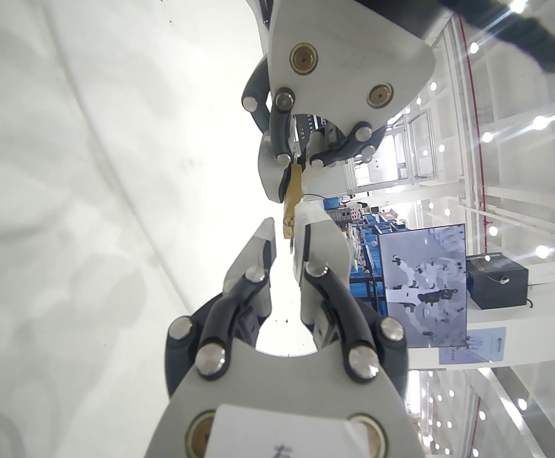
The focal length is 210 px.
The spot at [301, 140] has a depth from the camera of 98.8 in.
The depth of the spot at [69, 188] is 5.1 in.
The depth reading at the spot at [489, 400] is 146.6 in.
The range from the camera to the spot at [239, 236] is 12.7 in.
